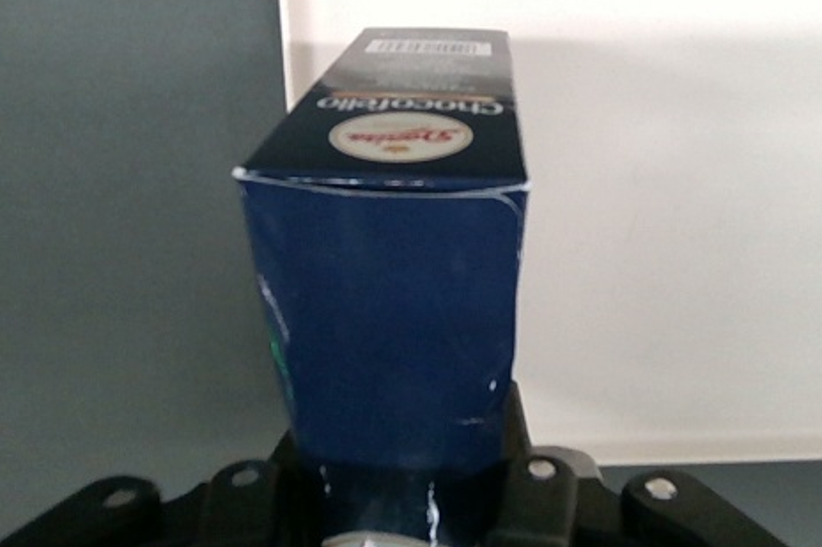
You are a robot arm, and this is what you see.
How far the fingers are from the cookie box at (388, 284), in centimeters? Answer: 8.1 cm
